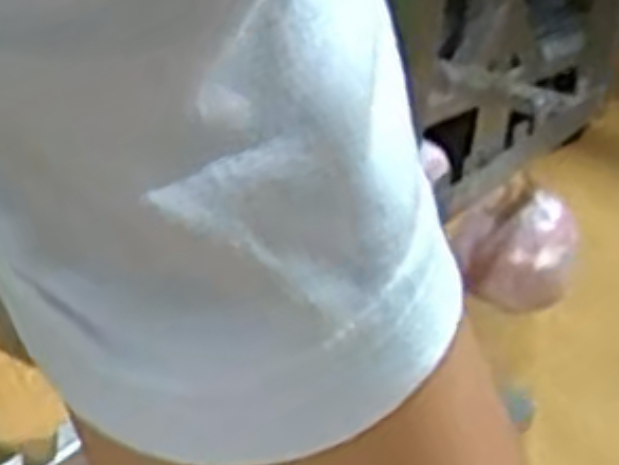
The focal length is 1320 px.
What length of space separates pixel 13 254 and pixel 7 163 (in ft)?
0.054

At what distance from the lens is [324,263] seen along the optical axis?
0.693ft

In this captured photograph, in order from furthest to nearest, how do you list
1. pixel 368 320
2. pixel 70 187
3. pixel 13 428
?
pixel 13 428, pixel 368 320, pixel 70 187

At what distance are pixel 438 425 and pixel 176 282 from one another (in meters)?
0.070

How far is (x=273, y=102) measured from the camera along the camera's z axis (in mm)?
208

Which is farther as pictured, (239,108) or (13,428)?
(13,428)

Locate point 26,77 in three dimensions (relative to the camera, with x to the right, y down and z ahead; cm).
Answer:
(-4.3, -2.3, 19.6)

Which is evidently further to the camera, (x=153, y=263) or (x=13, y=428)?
(x=13, y=428)

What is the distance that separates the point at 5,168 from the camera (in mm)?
204

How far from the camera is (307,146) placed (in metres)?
0.208

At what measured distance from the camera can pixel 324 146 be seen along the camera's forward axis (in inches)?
8.25

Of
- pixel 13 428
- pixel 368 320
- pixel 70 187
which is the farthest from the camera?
pixel 13 428

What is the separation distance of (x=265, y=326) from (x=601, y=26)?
1.308 metres

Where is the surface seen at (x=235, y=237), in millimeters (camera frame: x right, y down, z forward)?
(-11, 1, 204)

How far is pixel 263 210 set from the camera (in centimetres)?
20.4

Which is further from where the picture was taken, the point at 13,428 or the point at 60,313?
the point at 13,428

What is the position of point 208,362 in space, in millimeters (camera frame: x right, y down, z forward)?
(-16, 21, 212)

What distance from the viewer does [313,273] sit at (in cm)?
21.1

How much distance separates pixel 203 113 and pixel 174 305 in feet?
0.102

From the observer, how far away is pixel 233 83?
20.3 cm

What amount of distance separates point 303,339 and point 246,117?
3.8 centimetres

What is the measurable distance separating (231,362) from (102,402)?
2.4cm

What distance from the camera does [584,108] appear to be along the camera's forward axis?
4.853 feet
